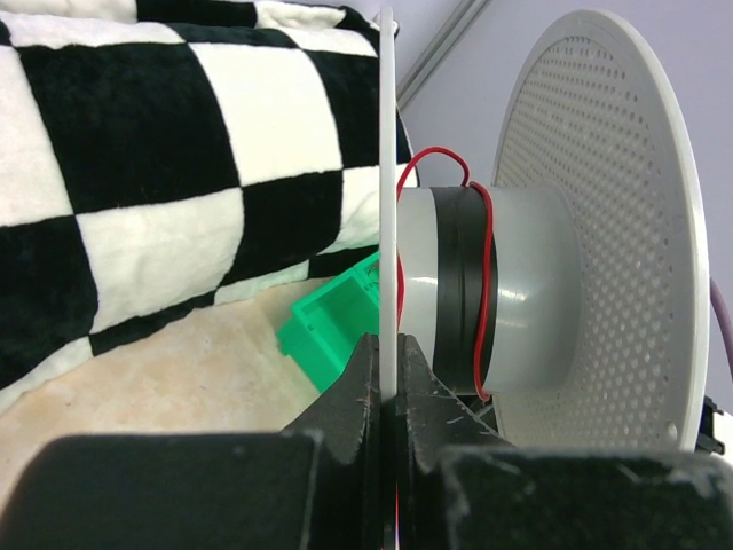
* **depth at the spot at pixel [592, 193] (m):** 0.144
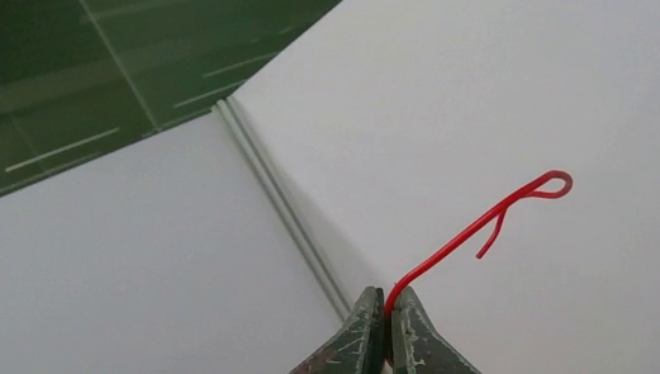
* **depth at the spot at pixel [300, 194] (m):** 1.084
